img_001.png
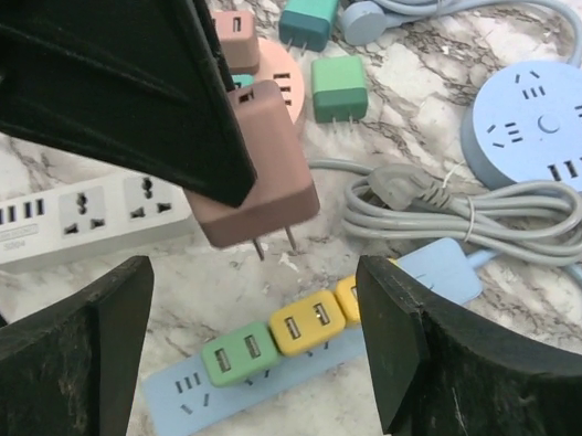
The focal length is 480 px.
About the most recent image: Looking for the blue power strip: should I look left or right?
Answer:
left
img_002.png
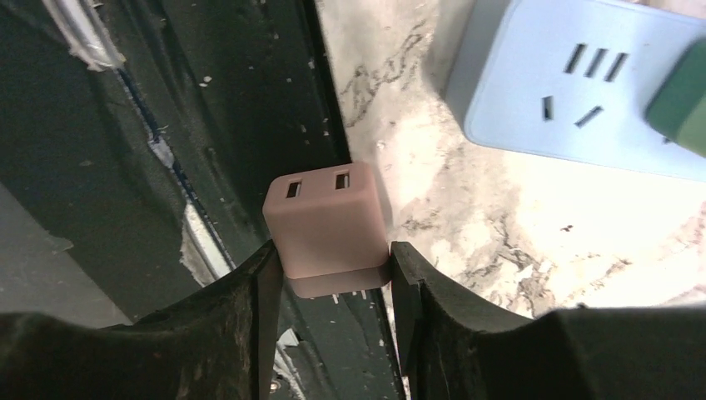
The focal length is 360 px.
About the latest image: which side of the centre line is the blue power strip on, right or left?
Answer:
right
